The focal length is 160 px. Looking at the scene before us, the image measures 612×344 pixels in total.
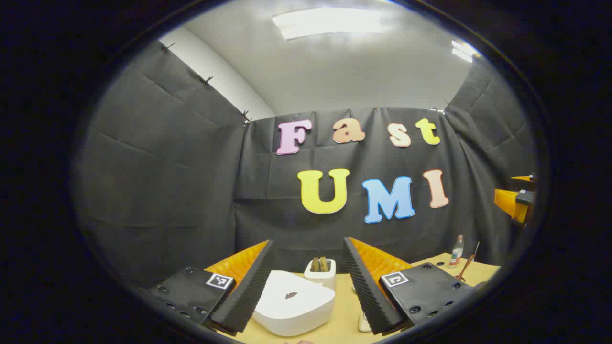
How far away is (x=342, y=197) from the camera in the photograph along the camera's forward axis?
963 millimetres

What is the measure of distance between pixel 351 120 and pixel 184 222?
1483 mm

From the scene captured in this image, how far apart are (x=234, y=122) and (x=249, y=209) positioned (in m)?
0.92

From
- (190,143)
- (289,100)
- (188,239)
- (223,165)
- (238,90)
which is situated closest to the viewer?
(188,239)

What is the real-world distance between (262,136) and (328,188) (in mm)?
814

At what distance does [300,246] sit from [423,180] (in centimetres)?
103.2

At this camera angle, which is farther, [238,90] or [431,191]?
[238,90]

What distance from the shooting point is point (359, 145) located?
3.540ft

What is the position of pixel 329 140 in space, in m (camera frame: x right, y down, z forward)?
(0.167, -0.294, 1.146)

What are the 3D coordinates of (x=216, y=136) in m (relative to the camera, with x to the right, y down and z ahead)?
(-0.727, -0.340, 1.021)

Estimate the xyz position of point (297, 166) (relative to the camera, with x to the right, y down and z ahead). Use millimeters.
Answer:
(-81, -64, 1123)

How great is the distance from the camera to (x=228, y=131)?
116.7cm

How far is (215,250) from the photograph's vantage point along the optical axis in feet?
2.62

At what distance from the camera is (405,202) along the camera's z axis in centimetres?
87.5

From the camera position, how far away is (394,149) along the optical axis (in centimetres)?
101.2

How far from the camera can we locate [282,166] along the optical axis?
3.787 ft

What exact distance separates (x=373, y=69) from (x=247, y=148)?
238.4cm

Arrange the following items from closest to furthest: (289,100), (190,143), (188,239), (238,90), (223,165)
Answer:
1. (188,239)
2. (190,143)
3. (223,165)
4. (238,90)
5. (289,100)

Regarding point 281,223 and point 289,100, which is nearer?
point 281,223

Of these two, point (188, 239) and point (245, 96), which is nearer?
point (188, 239)

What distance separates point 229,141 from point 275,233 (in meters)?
0.94

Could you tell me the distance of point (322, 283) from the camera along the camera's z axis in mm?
457

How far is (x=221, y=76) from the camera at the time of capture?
1676 mm
